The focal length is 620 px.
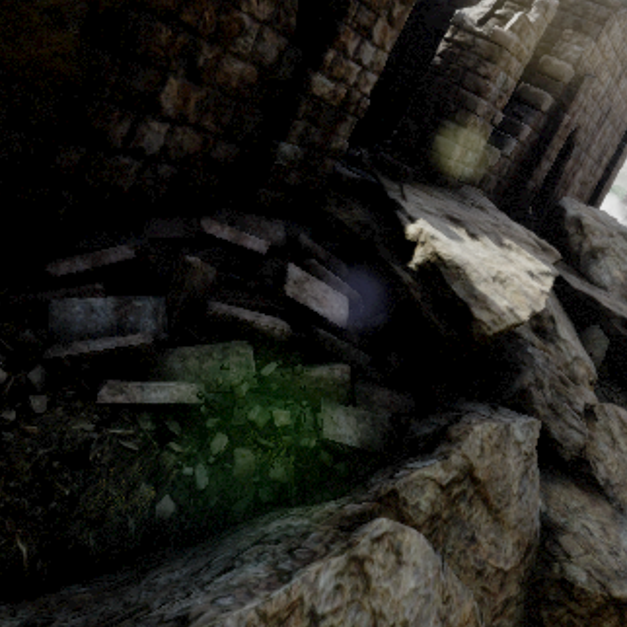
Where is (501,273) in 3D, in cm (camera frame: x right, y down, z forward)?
(259, -56, 823)

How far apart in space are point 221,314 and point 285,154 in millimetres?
2754

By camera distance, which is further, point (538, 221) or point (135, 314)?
point (538, 221)

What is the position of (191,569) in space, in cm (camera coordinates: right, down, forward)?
(-72, 158, 449)

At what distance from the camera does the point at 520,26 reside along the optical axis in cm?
1054

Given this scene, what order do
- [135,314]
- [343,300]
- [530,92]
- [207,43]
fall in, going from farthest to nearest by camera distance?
[530,92] > [343,300] > [207,43] > [135,314]

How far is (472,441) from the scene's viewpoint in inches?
246

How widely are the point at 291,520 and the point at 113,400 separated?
171cm

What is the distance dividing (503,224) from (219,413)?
697 cm

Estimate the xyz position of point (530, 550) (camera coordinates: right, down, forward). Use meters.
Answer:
(2.40, 2.51, 6.93)

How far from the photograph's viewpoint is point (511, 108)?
14.7 m

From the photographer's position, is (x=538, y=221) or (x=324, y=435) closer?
(x=324, y=435)

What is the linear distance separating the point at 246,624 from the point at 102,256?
3841 millimetres

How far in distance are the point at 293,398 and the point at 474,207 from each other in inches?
261

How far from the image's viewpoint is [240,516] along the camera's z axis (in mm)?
5553

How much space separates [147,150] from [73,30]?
1.57m

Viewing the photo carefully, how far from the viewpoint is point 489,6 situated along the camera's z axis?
1144 centimetres

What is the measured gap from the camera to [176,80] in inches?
259

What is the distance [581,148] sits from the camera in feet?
62.7

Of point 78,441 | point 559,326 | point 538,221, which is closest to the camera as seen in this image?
point 78,441

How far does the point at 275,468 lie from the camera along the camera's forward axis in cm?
575

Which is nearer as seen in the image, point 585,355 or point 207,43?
point 207,43

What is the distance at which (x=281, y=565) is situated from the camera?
4.03m
